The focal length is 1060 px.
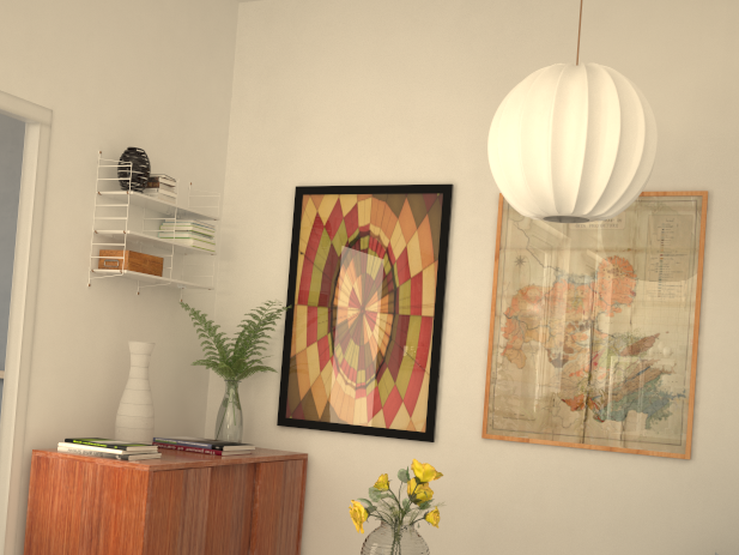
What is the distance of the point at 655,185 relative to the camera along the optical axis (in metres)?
4.41

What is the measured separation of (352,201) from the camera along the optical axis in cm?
492

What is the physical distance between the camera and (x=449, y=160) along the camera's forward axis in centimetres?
478

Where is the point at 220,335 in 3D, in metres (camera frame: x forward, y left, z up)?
(4.80, 0.68, -0.26)

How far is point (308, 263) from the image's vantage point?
4979 mm

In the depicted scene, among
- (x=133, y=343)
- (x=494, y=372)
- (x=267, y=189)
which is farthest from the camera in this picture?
(x=267, y=189)

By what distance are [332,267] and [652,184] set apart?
56.7 inches

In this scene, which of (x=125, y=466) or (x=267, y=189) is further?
(x=267, y=189)

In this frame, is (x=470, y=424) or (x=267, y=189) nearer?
(x=470, y=424)

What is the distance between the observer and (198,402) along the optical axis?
506cm

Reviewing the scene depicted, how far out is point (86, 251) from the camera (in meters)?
4.27

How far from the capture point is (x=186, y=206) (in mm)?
4927

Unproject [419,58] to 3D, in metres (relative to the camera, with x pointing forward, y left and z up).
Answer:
(4.89, -0.22, 0.99)

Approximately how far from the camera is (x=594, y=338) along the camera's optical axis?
4.42 m

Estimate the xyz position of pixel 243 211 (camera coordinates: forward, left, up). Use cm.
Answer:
(517, 61, 32)

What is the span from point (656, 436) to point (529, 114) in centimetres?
155

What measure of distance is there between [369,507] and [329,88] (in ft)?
7.11

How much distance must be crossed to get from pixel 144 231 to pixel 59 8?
1019mm

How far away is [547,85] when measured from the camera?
3475 mm

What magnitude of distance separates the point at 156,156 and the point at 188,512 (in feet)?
5.36

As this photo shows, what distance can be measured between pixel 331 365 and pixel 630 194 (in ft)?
5.98

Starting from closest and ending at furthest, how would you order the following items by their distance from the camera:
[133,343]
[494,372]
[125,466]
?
[125,466]
[133,343]
[494,372]

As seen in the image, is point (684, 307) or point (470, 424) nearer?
point (684, 307)
